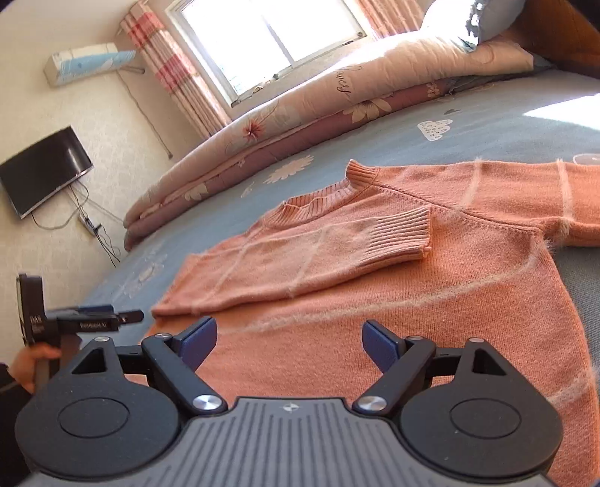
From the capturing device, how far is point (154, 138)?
2.328 meters

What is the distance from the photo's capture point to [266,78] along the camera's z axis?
7.051 ft

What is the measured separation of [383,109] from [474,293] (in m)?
0.736

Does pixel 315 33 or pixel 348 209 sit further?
pixel 315 33

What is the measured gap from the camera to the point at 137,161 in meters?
2.127

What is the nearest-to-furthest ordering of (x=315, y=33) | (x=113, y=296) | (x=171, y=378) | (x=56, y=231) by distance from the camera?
(x=171, y=378) < (x=113, y=296) < (x=56, y=231) < (x=315, y=33)

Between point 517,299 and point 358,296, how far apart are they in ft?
0.392

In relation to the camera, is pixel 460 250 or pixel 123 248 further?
pixel 123 248

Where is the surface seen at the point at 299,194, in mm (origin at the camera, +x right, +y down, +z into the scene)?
(17, -118, 510)

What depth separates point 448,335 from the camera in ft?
0.474

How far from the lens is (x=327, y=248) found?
0.952 ft

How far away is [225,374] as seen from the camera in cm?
22.3

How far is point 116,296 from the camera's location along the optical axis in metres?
0.708

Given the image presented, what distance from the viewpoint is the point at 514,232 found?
0.500ft

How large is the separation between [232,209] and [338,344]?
0.561m

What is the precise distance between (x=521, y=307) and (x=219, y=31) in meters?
2.979

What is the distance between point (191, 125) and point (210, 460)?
3.015m

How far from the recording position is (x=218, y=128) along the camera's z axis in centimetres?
237.0

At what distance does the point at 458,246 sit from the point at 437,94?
0.698 m

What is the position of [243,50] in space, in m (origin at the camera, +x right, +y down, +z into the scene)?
(-0.432, -1.937, 2.067)

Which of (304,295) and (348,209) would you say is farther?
(348,209)

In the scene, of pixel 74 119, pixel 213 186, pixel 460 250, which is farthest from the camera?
pixel 74 119

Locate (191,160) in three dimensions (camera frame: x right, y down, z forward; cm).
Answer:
(-39.3, -38.6, 101.6)
